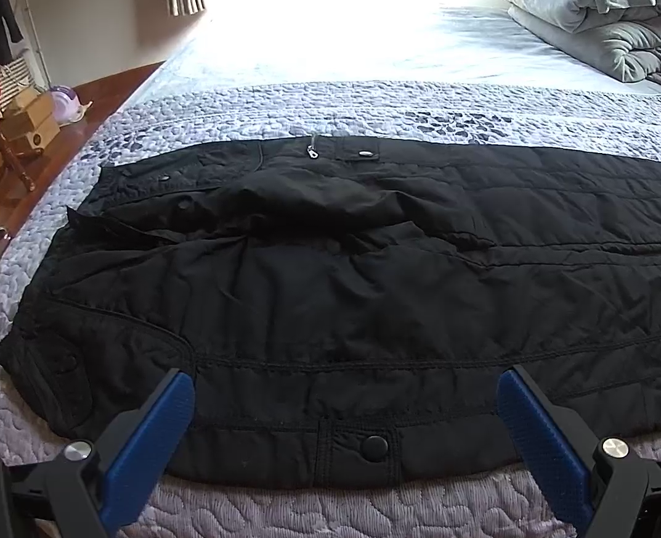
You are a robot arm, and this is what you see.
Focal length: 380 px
[INFO] true distance the surface at (143,438) to the surface at (287,127): 0.55 m
[INFO] closer to camera (the surface at (68,151) vs the surface at (287,127)): the surface at (287,127)
[INFO] farthest of the surface at (352,12) and the surface at (545,65): the surface at (352,12)
[INFO] depth diff the surface at (399,27) - the surface at (143,438): 0.93 m
